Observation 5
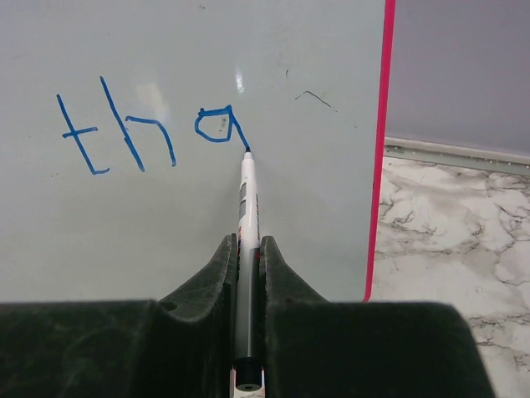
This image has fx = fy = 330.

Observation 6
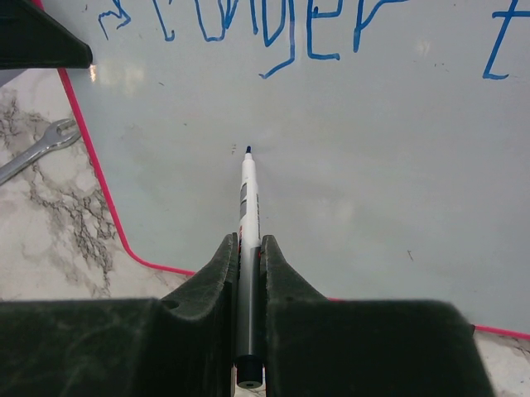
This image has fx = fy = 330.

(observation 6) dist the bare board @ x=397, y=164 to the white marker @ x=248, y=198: 9.1 centimeters
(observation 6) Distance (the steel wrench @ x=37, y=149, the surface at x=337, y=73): 39.7 centimeters
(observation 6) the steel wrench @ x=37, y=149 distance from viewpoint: 39.9 centimeters
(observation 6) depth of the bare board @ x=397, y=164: 18.9 centimeters
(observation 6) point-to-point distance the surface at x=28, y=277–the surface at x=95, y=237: 7.2 centimeters
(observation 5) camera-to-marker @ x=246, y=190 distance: 16.9 centimeters
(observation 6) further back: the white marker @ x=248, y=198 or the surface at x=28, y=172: the surface at x=28, y=172
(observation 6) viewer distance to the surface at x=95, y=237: 34.1 centimeters
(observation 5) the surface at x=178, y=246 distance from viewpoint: 23.2 centimeters
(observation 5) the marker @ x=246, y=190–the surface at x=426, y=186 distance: 32.6 centimeters
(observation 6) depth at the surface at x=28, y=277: 32.3 centimeters
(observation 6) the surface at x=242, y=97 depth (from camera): 18.5 centimeters
